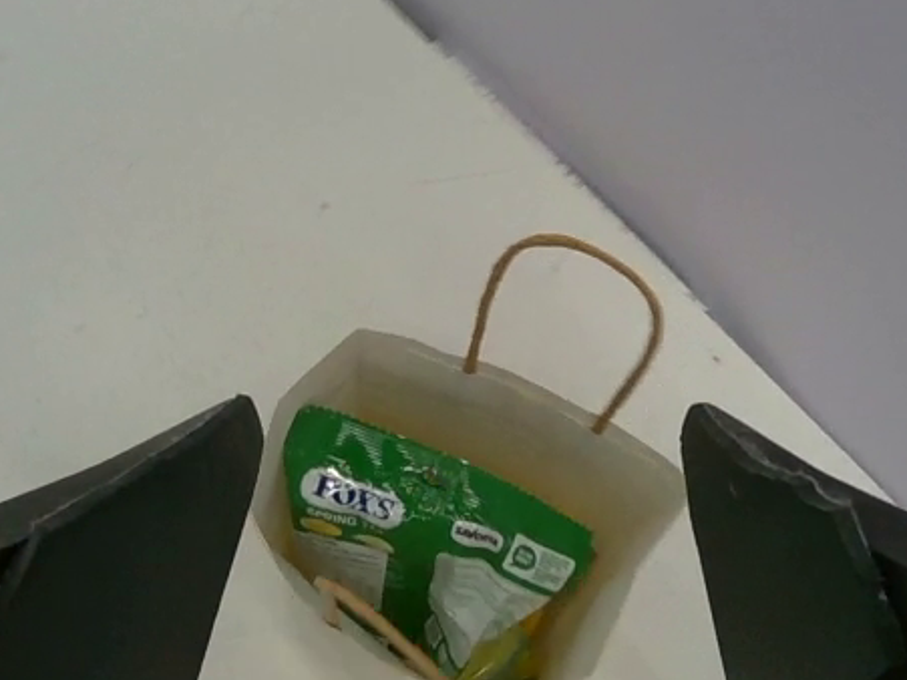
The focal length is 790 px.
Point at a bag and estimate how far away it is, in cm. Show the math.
Location: (473, 411)
Edges: (331, 353), (649, 549)
Size in pixels = √((649 - 331)² + (549 - 353)²) = 374 px
True size ≈ 15.1 cm
Depth = focal length · true size / size in pixels = 790 · 15.1 / 374 = 31.9 cm
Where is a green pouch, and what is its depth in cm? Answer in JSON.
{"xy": [455, 554], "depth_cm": 31.9}
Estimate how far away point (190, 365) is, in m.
0.507
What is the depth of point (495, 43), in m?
0.613
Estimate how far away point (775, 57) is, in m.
0.432
